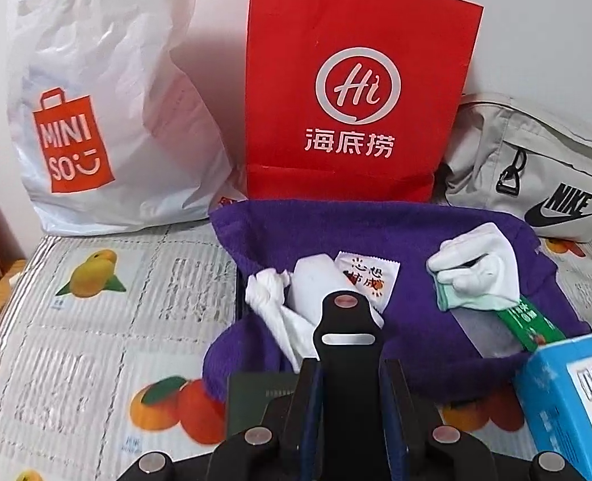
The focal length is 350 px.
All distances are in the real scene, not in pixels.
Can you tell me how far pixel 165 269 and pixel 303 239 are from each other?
0.147 metres

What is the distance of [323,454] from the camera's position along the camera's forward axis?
100mm

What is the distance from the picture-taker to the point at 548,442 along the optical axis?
0.186 metres

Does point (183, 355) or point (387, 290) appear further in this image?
point (387, 290)

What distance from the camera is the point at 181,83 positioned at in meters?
0.300

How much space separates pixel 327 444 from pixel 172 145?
11.40 inches

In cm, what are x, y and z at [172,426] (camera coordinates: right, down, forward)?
(-9.7, 13.2, 22.0)

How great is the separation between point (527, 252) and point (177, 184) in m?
0.397

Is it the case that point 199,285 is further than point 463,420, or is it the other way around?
point 199,285

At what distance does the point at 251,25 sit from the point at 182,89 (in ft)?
0.292

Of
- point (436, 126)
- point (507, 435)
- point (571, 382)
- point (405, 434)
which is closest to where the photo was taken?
point (405, 434)

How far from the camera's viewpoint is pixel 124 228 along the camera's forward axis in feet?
1.161

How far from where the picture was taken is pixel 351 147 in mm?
373

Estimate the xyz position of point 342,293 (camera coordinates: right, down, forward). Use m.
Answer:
(0.020, 0.022, 0.145)

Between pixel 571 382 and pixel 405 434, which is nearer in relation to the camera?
pixel 405 434

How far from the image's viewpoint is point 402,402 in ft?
0.279

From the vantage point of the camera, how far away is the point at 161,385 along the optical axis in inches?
9.59

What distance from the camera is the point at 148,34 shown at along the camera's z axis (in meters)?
0.232

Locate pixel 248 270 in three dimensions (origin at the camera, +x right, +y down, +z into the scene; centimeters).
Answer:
(-4.0, 2.5, 29.1)

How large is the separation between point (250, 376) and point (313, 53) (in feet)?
0.947

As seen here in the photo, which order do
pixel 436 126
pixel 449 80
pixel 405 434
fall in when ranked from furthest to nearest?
pixel 436 126 → pixel 449 80 → pixel 405 434

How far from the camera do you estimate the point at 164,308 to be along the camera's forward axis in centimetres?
30.0

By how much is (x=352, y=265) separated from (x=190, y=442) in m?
0.222
